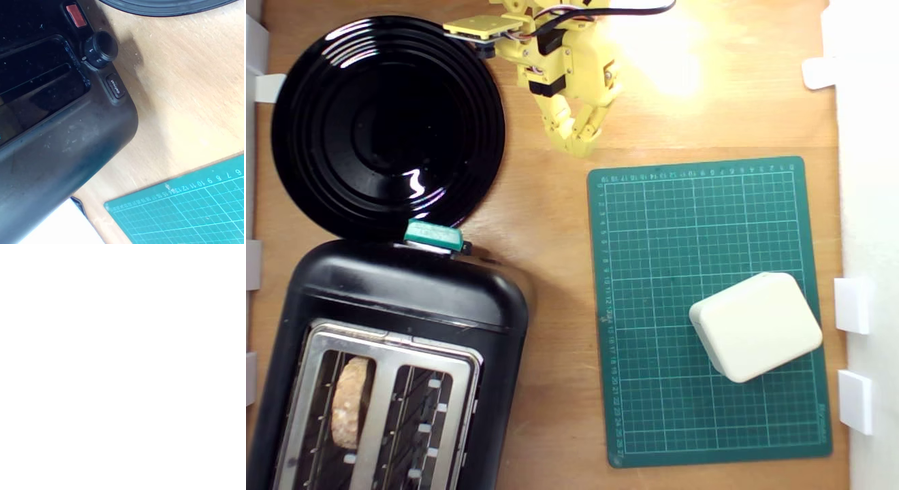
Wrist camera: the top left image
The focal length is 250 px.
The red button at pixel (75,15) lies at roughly 10.0 inches from the camera.
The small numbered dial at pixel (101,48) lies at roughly 9.7 inches from the camera.
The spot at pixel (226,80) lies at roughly 9.8 inches from the camera.
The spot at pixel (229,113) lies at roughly 10.3 inches from the camera.
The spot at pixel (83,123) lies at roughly 9.0 inches from the camera.
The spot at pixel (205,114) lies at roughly 10.9 inches from the camera.
